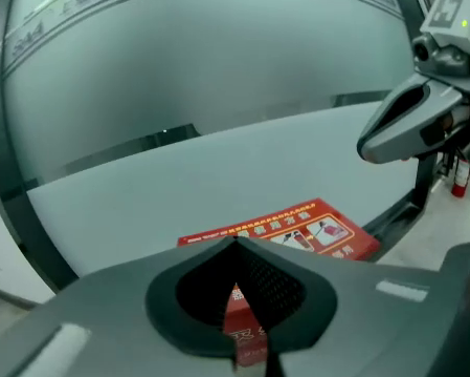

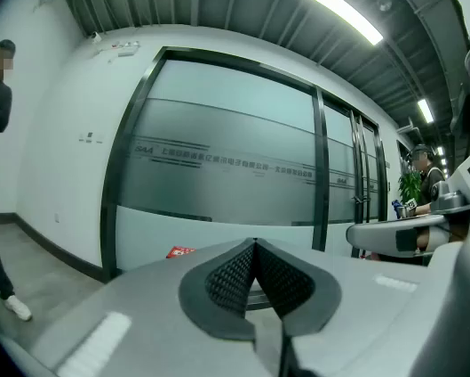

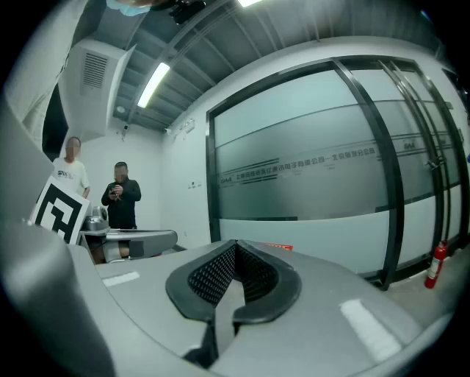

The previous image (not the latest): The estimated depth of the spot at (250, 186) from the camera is 46.7 inches.
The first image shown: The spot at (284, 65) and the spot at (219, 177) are 14.3 inches apart.
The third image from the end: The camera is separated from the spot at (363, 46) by 13.7 inches.
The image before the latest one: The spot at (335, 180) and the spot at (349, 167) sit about 16.4 inches from each other.
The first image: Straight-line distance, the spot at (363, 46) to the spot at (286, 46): 14.3 inches.
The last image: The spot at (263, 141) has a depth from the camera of 46.7 inches.
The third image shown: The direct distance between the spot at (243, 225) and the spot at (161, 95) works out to 118.4 inches.
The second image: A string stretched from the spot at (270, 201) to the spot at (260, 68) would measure 61.6 inches.
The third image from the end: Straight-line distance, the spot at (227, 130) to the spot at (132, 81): 11.1 inches.
